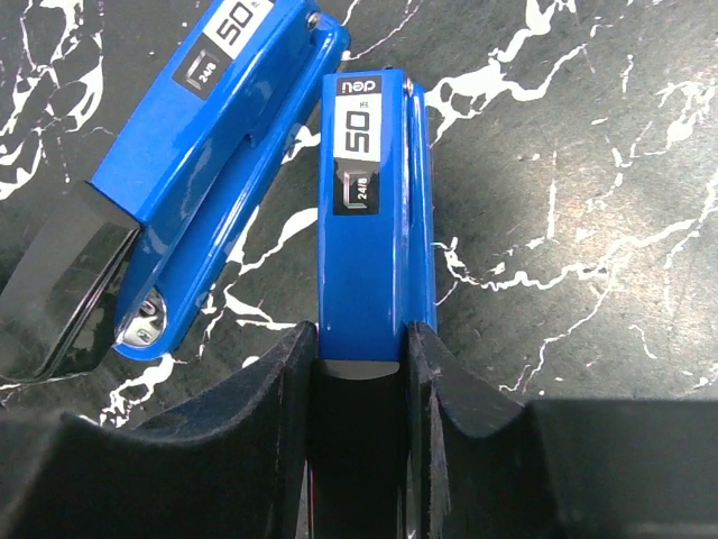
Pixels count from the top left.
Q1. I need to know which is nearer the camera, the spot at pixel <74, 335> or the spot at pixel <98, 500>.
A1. The spot at pixel <98, 500>.

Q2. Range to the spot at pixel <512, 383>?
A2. 16.8 cm.

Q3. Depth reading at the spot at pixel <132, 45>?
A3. 19.4 cm.

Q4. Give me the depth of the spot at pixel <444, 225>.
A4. 16.8 cm.

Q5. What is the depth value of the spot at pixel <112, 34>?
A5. 19.6 cm.

